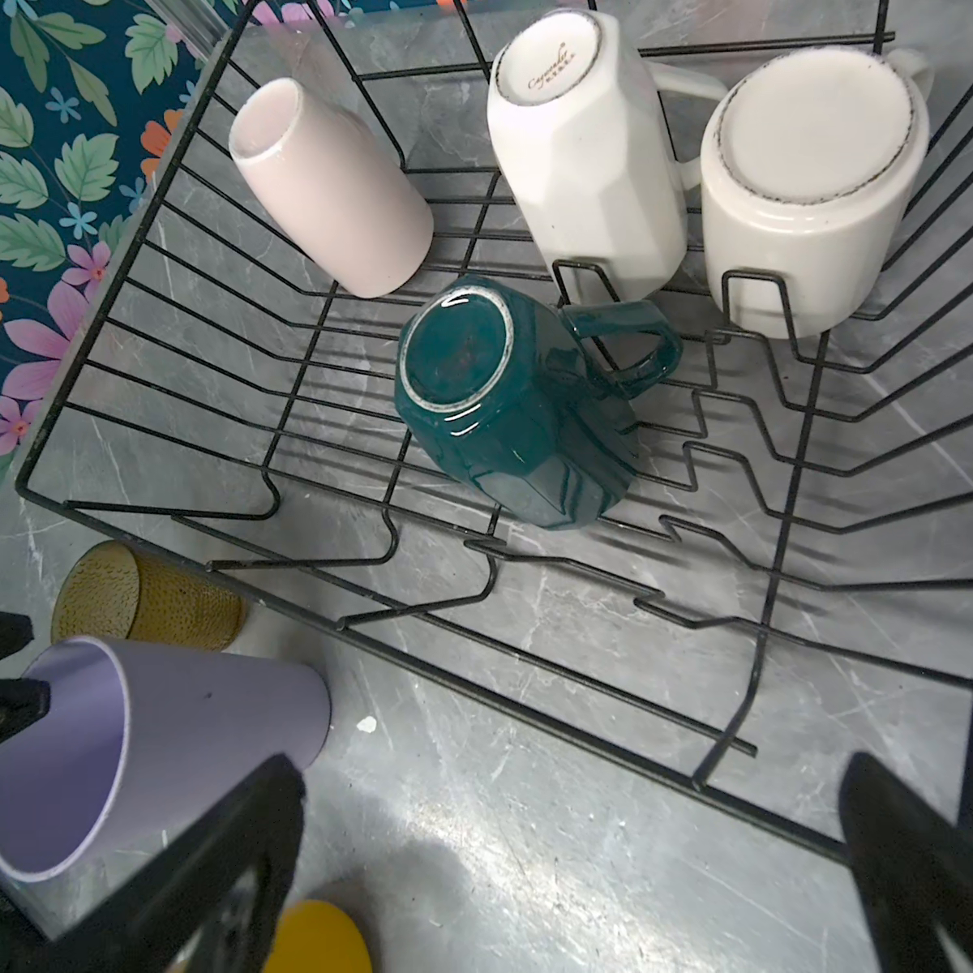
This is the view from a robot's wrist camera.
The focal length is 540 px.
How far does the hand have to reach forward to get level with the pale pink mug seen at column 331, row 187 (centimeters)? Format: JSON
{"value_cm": 27.9}

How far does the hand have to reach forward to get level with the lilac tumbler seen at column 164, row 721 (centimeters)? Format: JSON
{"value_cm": 9.9}

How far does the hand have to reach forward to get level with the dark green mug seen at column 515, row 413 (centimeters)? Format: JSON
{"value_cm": 11.9}

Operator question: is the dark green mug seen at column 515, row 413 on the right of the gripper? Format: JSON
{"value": false}

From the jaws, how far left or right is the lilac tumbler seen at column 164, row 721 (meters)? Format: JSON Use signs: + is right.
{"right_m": -0.167}

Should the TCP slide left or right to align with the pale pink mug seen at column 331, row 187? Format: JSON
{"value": "left"}

